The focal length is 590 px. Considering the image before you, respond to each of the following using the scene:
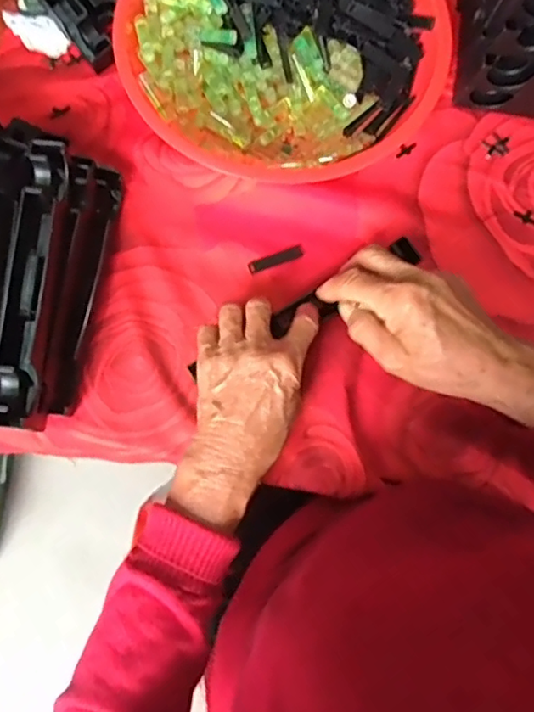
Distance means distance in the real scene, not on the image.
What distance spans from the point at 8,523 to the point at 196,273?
0.705 meters

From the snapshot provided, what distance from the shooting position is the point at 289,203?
47.6cm

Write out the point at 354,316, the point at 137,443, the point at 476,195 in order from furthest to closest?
1. the point at 476,195
2. the point at 137,443
3. the point at 354,316

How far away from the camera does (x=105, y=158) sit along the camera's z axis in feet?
1.570

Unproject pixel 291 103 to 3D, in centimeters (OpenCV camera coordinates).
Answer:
(2.1, -21.5, 48.3)

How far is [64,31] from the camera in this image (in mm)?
481

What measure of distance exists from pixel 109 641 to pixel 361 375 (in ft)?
0.820

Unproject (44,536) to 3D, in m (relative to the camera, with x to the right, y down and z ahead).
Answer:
(-0.373, 0.299, 0.982)

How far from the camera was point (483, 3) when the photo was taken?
18.31 inches

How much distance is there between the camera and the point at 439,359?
375 millimetres

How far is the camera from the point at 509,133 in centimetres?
51.4

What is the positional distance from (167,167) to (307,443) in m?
0.252

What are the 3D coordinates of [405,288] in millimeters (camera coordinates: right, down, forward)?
(85, -43, 370)

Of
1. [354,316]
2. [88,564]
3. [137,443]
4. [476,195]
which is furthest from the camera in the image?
[88,564]

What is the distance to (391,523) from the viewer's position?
0.405 metres

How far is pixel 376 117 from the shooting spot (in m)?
0.454

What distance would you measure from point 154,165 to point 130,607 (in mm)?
332

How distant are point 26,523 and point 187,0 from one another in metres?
0.845

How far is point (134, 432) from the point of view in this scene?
0.445 meters

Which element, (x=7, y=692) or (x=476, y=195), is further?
(x=7, y=692)

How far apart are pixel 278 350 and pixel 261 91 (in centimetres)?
23.3

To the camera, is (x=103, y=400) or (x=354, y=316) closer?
(x=354, y=316)

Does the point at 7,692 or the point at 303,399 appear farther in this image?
the point at 7,692
